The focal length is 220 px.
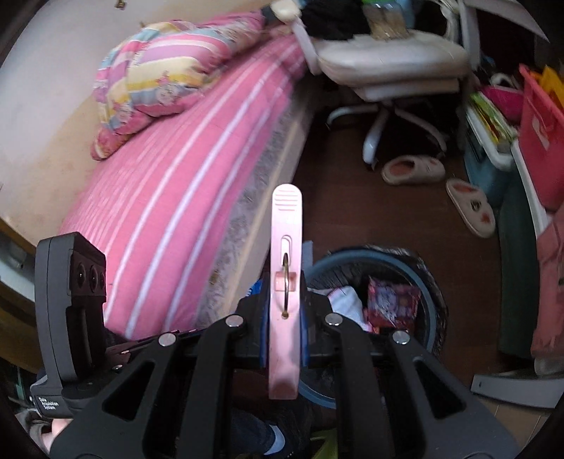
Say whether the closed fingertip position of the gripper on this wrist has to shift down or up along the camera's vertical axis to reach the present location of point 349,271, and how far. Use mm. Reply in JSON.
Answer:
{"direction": "down", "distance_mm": 49}

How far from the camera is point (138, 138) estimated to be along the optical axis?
2.441 feet

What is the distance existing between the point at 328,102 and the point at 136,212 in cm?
121.3

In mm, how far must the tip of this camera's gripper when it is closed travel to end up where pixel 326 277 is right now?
292

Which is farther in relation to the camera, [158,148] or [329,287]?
[158,148]

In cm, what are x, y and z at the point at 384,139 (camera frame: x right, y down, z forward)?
(46.6, -40.2, 86.1)

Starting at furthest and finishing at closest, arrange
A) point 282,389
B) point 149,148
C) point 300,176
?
point 300,176 > point 149,148 > point 282,389

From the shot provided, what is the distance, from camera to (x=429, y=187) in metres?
0.671

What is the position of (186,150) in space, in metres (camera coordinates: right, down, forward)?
(-0.215, -0.170, 0.430)

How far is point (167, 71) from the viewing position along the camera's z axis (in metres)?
0.487

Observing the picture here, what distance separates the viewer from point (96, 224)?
45.6 centimetres

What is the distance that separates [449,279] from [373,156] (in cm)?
52.0

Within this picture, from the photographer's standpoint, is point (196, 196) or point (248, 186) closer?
point (196, 196)

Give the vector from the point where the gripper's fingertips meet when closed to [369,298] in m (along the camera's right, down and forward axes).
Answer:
(0.163, 0.097, 0.240)

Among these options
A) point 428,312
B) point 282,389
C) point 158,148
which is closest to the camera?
point 282,389

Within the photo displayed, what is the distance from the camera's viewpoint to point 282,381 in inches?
3.38

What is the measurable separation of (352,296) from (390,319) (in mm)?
100

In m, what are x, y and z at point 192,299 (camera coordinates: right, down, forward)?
(-0.170, 0.136, 0.369)

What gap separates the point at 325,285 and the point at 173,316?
29.9 cm

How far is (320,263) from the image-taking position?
0.383 m

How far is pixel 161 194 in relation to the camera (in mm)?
385

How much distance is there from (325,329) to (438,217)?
2.453 ft

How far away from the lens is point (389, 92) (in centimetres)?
47.7

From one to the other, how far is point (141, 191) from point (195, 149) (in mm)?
152

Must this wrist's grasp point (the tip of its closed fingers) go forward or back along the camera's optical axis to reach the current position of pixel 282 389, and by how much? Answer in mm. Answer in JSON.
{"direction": "back", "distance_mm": 44}

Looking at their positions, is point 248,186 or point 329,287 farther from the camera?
point 248,186

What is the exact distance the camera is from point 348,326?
7.2cm
